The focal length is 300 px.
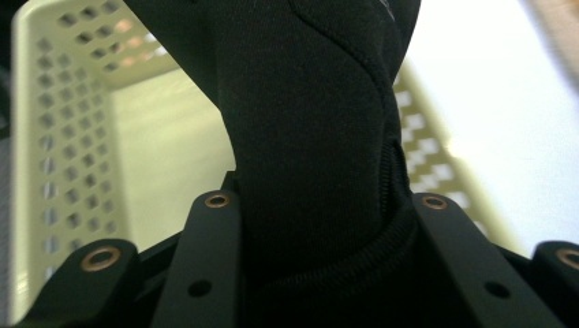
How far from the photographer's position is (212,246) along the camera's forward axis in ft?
0.207

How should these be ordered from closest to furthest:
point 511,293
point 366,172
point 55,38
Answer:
point 511,293 → point 366,172 → point 55,38

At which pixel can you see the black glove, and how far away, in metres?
(307,129), 0.069 metres

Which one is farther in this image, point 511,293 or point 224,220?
point 224,220

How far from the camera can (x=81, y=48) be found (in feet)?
0.739

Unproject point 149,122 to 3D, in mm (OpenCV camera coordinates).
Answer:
(-117, -35, 247)

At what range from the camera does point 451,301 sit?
0.055 metres

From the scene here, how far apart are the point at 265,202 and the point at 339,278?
0.024m

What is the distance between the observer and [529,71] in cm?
24.4

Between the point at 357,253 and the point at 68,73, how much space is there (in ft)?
0.800

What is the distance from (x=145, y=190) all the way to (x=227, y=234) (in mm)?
186

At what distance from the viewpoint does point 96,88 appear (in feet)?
0.790

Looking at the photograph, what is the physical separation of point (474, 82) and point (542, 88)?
5.3cm

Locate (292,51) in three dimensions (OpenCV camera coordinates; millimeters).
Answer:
(1, -26, 69)

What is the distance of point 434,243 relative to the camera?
0.065 meters

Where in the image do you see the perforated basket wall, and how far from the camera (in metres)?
(67, 137), 0.190 metres

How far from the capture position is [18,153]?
6.13 inches

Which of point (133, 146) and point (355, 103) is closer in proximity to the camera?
point (355, 103)

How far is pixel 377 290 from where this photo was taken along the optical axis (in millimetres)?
67
